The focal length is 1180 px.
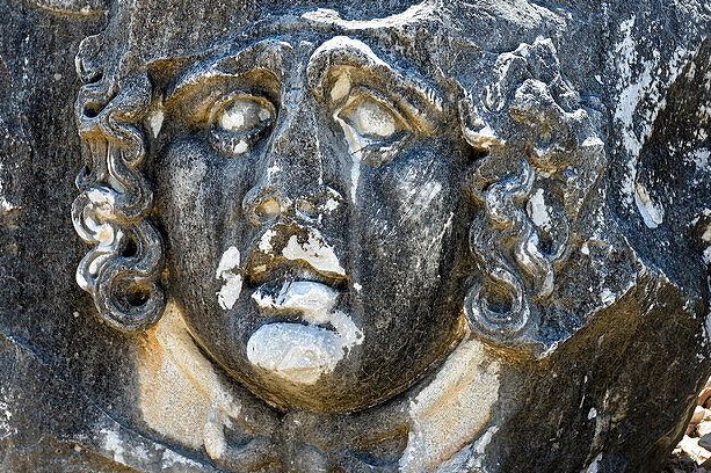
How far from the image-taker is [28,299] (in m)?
2.13

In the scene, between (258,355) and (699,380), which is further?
(699,380)

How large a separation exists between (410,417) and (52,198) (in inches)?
29.5

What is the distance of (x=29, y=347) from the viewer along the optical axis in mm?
2108

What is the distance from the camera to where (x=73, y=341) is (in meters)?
2.12

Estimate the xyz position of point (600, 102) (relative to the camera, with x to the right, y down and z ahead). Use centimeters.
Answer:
(40, -22, 194)

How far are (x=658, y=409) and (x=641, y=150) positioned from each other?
47cm

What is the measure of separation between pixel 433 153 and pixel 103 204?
0.55 m

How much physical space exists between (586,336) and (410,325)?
0.28 m

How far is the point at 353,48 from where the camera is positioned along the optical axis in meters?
1.85

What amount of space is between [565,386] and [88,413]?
83 cm

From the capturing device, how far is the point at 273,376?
1.86 metres

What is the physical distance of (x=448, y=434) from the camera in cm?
197

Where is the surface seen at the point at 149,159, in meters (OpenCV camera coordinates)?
(-0.35, -0.13, 1.99)

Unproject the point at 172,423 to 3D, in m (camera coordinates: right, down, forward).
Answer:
(-0.32, 0.33, 2.08)

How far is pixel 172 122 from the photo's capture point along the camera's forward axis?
2013 mm

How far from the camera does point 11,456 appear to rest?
209cm

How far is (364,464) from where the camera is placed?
198cm

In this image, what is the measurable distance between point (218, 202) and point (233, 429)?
41cm
